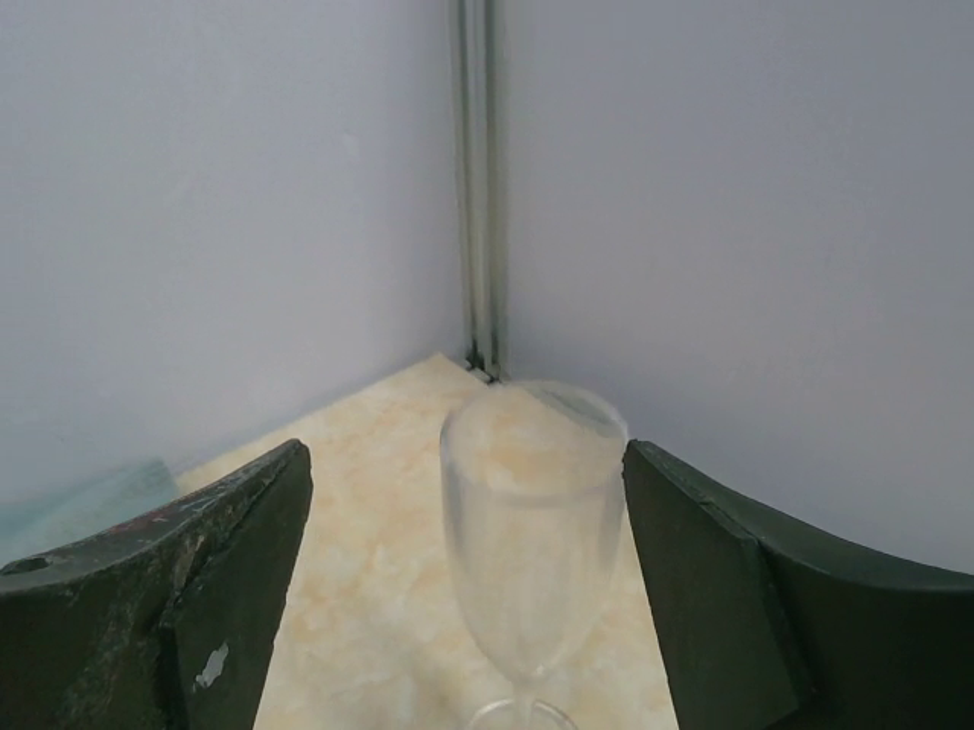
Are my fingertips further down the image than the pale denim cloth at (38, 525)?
no
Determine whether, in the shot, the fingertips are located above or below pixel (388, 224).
below
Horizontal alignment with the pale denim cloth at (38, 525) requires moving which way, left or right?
left
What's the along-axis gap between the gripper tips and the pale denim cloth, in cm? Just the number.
7.4
